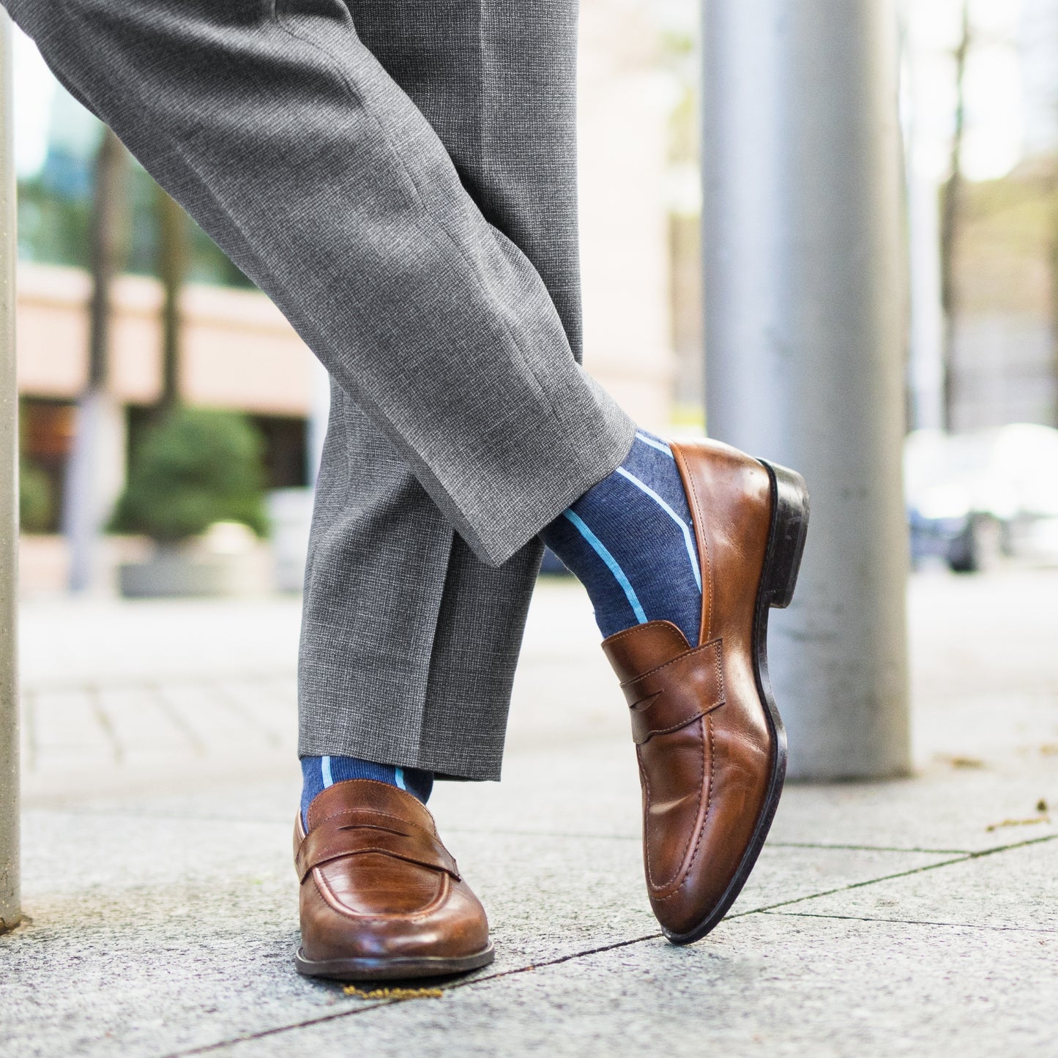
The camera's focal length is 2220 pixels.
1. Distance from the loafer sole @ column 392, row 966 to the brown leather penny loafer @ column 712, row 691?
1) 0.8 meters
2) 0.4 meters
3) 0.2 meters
3
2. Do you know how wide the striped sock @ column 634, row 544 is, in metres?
0.1 meters
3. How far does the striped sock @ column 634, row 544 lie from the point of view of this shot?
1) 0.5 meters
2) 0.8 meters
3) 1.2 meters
3
